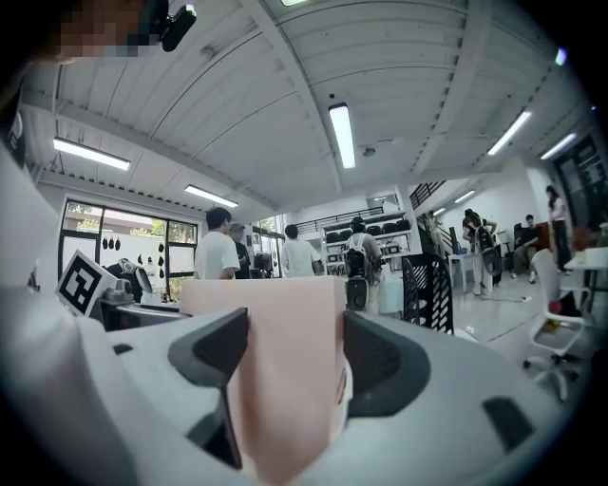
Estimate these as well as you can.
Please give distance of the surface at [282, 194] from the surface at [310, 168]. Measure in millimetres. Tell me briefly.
The Euclidean distance from the surface at [282, 194] to the surface at [310, 168] measures 1161mm.
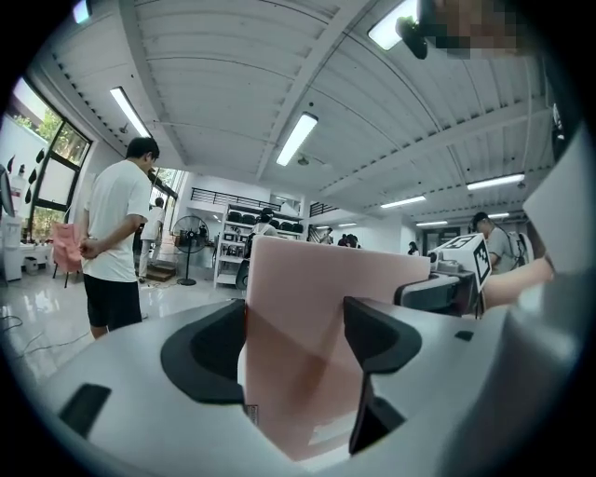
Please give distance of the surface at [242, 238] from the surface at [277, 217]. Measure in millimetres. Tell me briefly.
The Euclidean distance from the surface at [242, 238] to the surface at [277, 217] measures 1039mm.
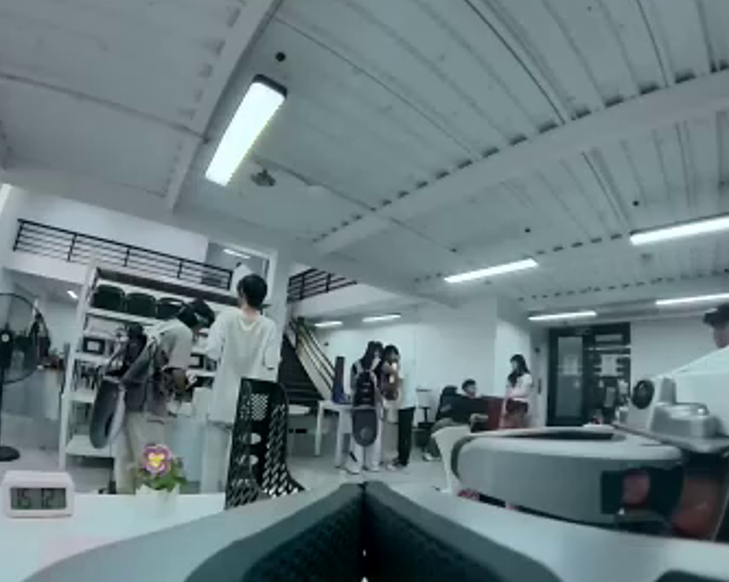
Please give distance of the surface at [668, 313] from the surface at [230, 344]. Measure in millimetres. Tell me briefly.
The Euclidean distance from the surface at [668, 313] to the surface at [230, 344] measures 6092mm.
